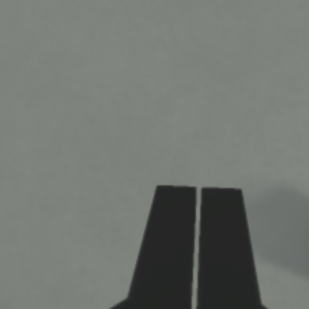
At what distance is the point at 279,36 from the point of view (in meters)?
0.17

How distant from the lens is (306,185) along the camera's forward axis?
201mm

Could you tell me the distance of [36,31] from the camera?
0.588ft

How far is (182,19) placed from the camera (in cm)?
17.3

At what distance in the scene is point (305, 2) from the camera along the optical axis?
0.17m

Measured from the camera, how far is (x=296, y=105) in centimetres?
18.5

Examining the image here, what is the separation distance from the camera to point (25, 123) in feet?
0.65

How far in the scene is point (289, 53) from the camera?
17.6cm
